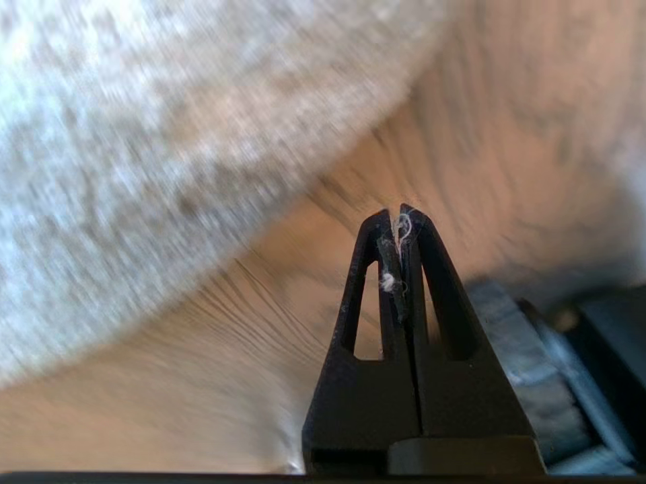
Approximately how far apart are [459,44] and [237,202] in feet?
0.409

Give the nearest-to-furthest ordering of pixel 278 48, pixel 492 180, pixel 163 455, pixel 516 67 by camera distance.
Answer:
pixel 278 48, pixel 516 67, pixel 492 180, pixel 163 455

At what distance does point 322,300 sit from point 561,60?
0.212 meters

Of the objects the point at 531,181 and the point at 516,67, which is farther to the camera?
the point at 531,181

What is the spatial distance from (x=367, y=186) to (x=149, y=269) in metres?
0.123

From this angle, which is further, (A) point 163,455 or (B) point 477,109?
(A) point 163,455

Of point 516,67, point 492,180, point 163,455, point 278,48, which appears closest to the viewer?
point 278,48

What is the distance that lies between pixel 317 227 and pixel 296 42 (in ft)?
0.365

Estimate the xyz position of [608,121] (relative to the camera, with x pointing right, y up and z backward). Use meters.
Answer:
(0.177, 0.075, -0.258)

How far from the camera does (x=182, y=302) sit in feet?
0.875

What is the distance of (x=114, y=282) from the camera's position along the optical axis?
235 mm

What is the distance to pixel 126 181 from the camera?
189 mm

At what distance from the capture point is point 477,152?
0.246 metres

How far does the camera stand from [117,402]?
34.6 cm

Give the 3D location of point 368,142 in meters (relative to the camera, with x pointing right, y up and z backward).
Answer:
(0.023, 0.049, -0.214)

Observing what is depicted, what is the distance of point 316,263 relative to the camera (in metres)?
0.284

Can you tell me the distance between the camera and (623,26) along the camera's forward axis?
20.7 cm

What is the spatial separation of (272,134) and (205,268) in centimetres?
9.4

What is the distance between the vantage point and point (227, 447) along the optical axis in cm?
53.1

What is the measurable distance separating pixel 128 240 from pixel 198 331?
103mm

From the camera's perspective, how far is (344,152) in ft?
0.703

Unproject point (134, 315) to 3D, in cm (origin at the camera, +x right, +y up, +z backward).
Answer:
(-10.9, -4.3, -26.2)
